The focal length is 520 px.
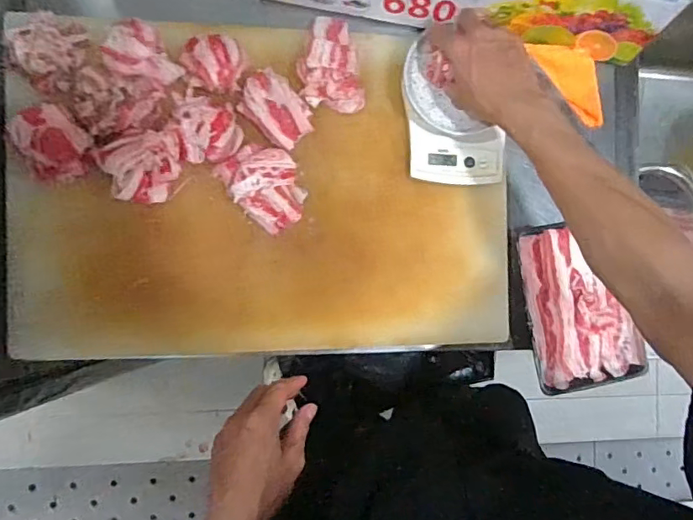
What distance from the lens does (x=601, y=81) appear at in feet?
2.265

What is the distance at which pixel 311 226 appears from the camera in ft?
2.128

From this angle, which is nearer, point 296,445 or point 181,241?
point 296,445

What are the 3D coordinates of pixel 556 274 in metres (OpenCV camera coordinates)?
(0.281, 0.019, 0.660)

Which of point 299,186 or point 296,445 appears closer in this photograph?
point 296,445

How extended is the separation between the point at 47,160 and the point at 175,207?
13.9 cm

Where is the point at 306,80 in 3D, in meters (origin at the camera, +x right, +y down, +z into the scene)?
(-0.044, -0.212, 0.641)

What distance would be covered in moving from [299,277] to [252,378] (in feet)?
2.934

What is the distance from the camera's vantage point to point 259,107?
632 mm

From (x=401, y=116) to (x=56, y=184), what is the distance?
0.406m

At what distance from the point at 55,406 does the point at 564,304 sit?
133.0cm

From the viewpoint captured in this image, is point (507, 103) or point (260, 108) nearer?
point (507, 103)

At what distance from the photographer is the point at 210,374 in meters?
1.472

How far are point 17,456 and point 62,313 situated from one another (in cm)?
103.5

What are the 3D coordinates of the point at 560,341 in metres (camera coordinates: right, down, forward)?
(0.289, 0.110, 0.661)

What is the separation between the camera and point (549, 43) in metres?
0.657

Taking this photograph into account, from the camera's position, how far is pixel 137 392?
1.455 m

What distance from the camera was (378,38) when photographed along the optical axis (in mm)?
668

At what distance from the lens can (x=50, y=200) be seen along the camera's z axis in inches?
25.00

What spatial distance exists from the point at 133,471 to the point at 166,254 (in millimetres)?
1045

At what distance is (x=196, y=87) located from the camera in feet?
2.116
